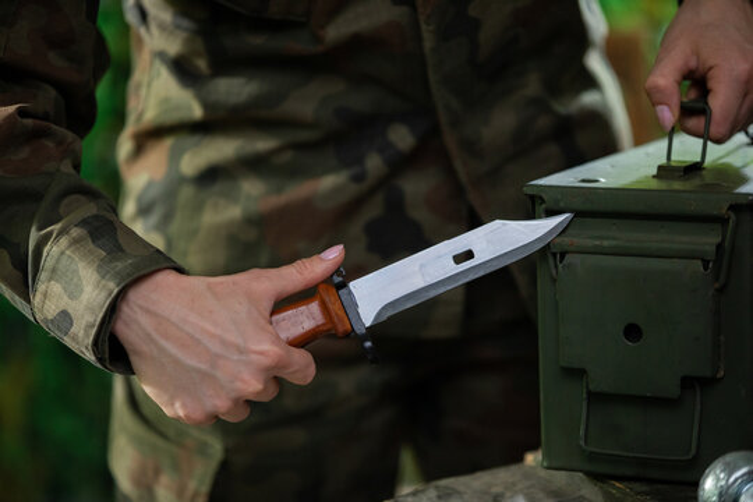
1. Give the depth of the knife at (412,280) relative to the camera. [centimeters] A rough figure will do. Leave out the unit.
108
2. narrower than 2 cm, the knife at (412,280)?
No
